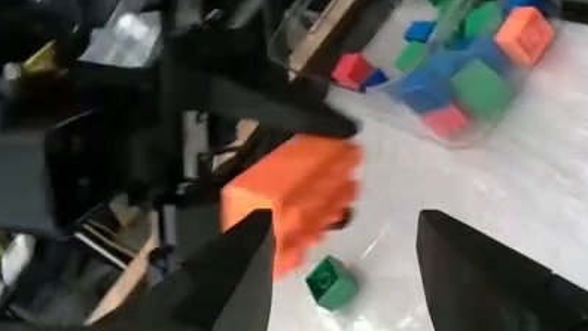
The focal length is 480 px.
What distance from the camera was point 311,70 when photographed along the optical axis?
632 millimetres

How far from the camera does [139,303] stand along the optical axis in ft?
0.22

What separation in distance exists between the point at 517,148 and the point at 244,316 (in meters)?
0.33

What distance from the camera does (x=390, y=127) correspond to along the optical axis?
476 millimetres

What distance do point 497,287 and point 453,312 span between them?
1.8 cm

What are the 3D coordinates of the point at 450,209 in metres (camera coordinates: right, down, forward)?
(0.120, 0.033, 0.372)

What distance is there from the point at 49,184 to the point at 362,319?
0.28m

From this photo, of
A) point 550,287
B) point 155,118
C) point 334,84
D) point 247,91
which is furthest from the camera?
point 334,84

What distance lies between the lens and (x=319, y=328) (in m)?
0.41

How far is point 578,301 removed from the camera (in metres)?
0.07

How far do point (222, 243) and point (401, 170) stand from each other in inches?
14.30

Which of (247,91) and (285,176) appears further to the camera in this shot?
(247,91)

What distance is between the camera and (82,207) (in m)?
0.19

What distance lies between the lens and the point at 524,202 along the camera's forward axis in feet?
1.08

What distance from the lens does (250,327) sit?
8.5cm

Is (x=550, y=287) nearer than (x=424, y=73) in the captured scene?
Yes

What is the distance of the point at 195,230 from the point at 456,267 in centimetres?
15.3

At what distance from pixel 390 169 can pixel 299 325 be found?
16.3 cm

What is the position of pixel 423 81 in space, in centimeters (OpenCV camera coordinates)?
(10.0, -6.6, 37.4)

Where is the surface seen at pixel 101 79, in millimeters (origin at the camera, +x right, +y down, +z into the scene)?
(-83, -37, 204)

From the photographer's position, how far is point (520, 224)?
32.4 centimetres

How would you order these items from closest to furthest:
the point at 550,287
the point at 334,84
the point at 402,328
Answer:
the point at 550,287 → the point at 402,328 → the point at 334,84

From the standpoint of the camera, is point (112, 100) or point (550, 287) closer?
point (550, 287)
